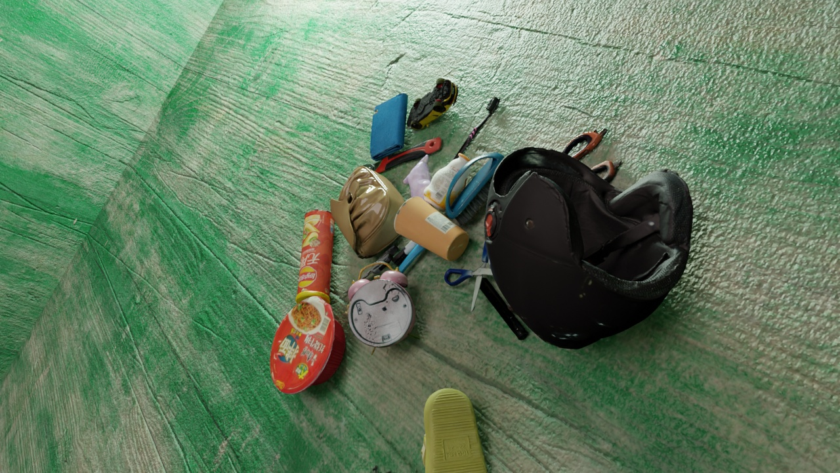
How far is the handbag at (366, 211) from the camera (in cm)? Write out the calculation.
Opposite edges: (345, 182), (393, 241)
Real span: about 15.5 cm
Span in pixels = sqrt((393 - 345)^2 + (241 - 182)^2) = 76 px
Focal length: about 600 px
Depth = focal length * real span / span in pixels = 600 * 15.5 / 76 = 122.4 cm
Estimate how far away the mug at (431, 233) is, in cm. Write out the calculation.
Opposite edges: (398, 209), (467, 247)
Real span: about 13.8 cm
Span in pixels = sqrt((467 - 398)^2 + (247 - 209)^2) = 79 px
Depth = focal length * real span / span in pixels = 600 * 13.8 / 79 = 104.8 cm
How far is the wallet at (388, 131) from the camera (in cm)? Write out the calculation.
Opposite edges: (404, 93), (375, 160)
Real span: about 16.3 cm
Span in pixels = sqrt((404 - 375)^2 + (160 - 93)^2) = 73 px
Depth = focal length * real span / span in pixels = 600 * 16.3 / 73 = 134.0 cm
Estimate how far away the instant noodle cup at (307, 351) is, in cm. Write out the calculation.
Opposite edges: (306, 298), (306, 389)
Real span: about 17.9 cm
Span in pixels = 389 - 298 = 91 px
Depth = focal length * real span / span in pixels = 600 * 17.9 / 91 = 118.0 cm
